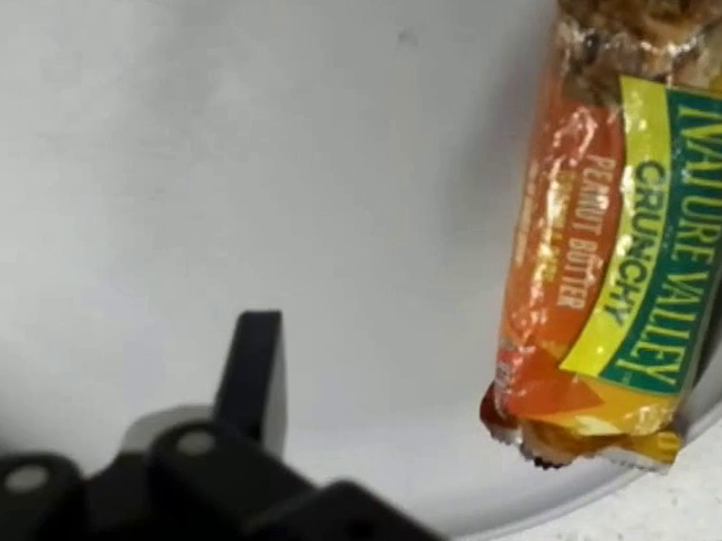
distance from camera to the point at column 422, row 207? 8.5 inches.
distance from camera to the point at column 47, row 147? 8.9 inches.
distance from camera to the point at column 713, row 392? 8.4 inches.
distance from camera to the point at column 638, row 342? 7.8 inches.
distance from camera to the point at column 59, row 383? 10.4 inches.
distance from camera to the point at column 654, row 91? 6.8 inches.
